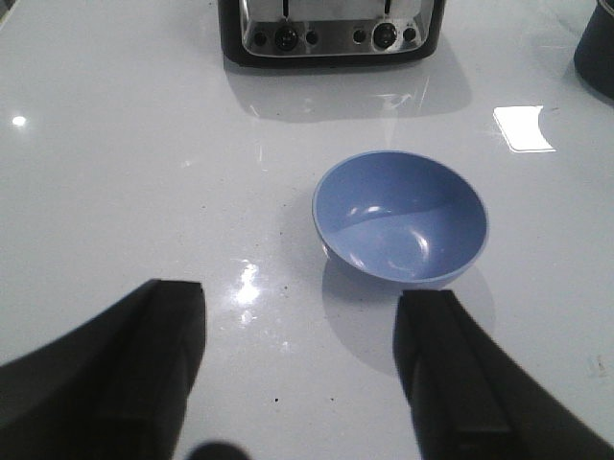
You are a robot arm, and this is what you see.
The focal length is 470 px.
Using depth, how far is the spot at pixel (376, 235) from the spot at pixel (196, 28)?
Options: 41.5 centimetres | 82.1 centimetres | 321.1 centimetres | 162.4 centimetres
41.5 centimetres
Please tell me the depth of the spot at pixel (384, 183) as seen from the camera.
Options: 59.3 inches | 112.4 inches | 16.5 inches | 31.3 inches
16.5 inches
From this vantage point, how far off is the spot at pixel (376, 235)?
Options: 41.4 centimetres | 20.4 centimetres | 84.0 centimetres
41.4 centimetres
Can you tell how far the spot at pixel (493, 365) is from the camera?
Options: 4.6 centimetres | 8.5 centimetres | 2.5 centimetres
8.5 centimetres
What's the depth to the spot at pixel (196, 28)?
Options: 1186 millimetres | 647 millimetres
647 millimetres
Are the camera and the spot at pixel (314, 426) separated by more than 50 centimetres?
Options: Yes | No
No
